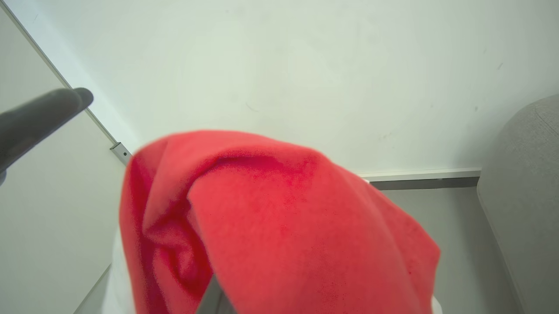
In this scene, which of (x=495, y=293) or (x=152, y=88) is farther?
(x=152, y=88)

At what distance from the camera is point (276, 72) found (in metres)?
0.579

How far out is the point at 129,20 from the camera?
0.600m

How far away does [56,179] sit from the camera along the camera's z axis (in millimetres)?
669

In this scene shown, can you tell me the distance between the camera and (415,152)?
2.004 ft

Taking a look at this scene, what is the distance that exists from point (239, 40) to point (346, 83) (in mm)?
304

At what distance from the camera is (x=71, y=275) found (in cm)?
68.1

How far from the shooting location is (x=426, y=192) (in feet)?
2.164

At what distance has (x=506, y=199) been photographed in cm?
36.7

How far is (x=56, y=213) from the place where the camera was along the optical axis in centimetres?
65.9

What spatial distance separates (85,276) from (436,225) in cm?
114.8

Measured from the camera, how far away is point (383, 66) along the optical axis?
0.498 meters

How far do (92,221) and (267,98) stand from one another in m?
0.768

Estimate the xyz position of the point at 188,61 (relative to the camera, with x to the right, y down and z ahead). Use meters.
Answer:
(-0.276, -0.339, 0.633)

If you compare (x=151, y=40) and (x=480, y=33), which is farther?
(x=151, y=40)

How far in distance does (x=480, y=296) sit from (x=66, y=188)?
120.1 cm

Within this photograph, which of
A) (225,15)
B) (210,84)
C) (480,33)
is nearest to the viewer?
(480,33)

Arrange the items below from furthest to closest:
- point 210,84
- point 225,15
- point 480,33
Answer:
point 210,84
point 225,15
point 480,33

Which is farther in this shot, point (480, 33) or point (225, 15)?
point (225, 15)

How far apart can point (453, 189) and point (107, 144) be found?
122.7 cm

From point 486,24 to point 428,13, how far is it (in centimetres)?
11.4

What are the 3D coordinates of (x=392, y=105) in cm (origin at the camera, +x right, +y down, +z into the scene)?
(29.3, -17.8, 54.6)

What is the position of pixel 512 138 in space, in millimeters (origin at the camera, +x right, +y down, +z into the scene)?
(423, -63, 365)
